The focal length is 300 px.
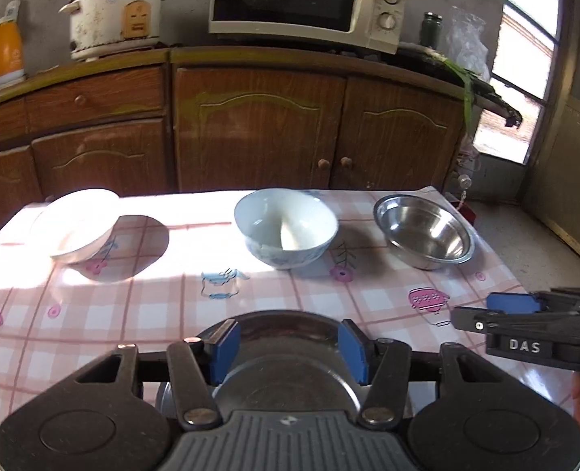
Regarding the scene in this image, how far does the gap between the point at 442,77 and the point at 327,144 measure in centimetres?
38.8

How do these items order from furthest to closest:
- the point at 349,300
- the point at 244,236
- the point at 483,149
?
the point at 483,149
the point at 349,300
the point at 244,236

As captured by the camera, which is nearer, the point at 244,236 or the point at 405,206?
the point at 244,236

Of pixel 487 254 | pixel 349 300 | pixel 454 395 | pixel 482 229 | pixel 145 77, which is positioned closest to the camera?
pixel 454 395

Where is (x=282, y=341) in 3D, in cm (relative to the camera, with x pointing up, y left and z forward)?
(-10.2, 0.7, 27.7)

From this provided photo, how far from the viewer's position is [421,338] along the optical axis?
310mm

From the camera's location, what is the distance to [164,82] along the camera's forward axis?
1.771 ft

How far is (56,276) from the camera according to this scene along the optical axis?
312 millimetres

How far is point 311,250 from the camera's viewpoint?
0.321 meters

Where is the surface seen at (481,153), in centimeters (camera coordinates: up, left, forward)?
(54.2, -120.5, 158.1)

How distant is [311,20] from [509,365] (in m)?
0.752

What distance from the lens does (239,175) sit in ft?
2.268

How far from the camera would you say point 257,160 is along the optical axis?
0.680 m

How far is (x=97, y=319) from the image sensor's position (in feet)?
0.910

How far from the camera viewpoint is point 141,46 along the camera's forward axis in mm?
610

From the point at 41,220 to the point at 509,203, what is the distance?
248.6 centimetres

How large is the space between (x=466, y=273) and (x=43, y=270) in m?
0.627

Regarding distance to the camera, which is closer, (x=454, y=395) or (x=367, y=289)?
(x=454, y=395)

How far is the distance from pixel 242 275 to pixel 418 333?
223mm

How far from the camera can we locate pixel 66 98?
48.1 cm

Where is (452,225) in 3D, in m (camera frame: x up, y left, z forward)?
(0.021, -0.269, 0.448)

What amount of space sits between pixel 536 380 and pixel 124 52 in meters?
1.042
